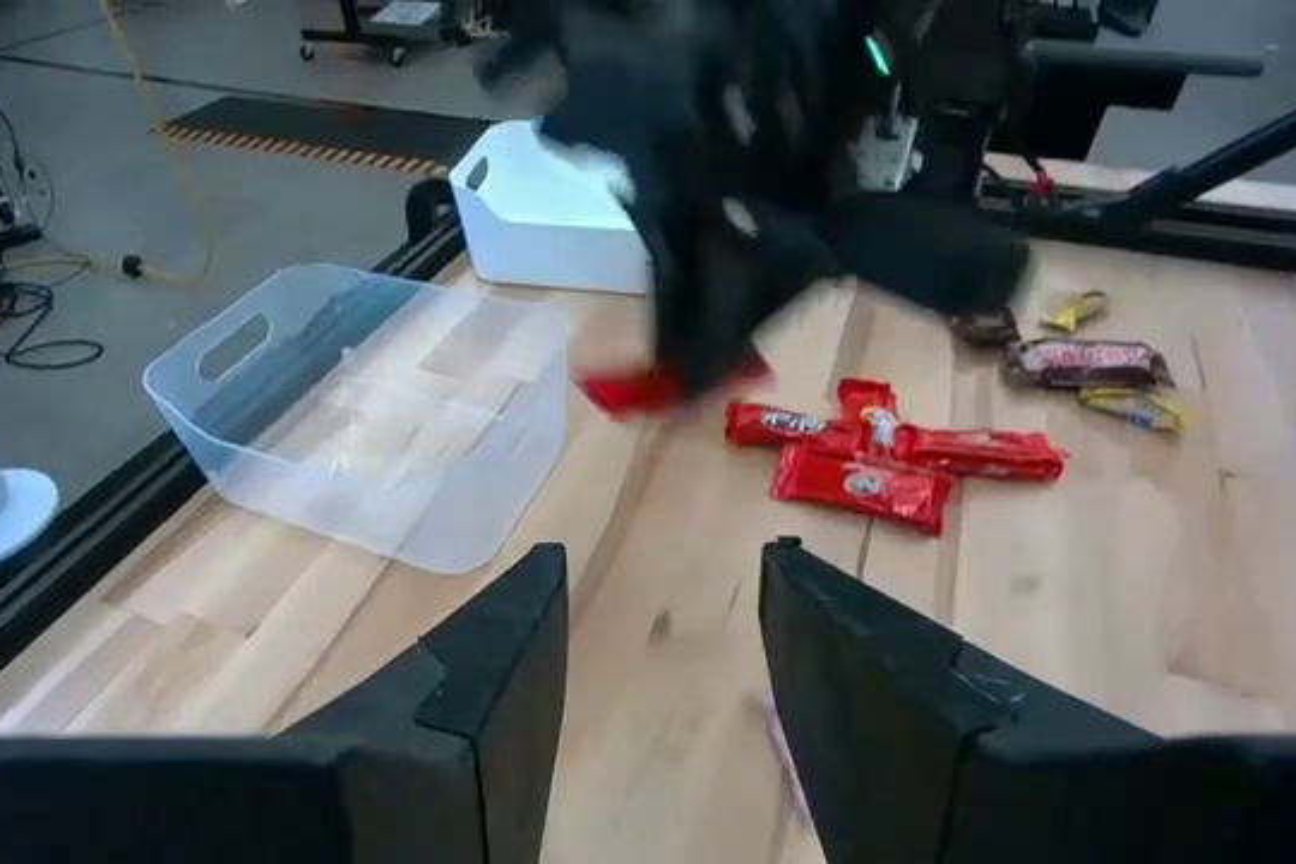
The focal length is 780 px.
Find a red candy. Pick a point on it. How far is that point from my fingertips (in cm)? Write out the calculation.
Where the fingertips would meet: at (666, 575), depth ~ 11.0 cm
Red candy: at (889, 490), depth ~ 40.8 cm
Ahead = object depth - fingertip depth = 40.8 - 11.0 = 29.8 cm
Right of the fingertips ~ 14.5 cm
Down from the fingertips ~ 0.8 cm
Straight-line distance = sqrt(ahead**2 + right**2 + down**2) = sqrt(29.8**2 + 14.5**2 + 0.8**2) = 33.2 cm
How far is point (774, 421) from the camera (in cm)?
44.7
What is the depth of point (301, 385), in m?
0.494
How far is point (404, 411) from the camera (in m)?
0.492
